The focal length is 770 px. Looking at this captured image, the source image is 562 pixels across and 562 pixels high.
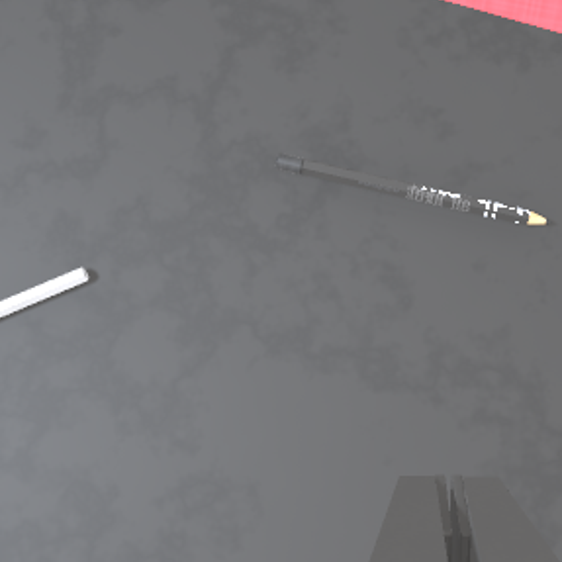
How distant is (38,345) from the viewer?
370 mm

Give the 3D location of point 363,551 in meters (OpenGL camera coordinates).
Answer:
(0.036, -0.120, -0.329)

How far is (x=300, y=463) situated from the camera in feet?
1.121

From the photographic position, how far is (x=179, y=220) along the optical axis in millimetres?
375

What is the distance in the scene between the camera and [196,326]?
363 millimetres

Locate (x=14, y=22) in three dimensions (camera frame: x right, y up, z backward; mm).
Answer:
(-127, 124, -409)

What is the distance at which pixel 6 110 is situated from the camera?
1.309 feet

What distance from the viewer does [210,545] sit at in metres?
0.339

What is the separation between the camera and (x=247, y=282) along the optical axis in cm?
36.4

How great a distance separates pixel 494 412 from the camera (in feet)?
1.100

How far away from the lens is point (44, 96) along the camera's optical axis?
1.306 feet

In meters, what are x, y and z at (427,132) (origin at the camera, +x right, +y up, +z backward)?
(0.070, 0.070, -0.369)
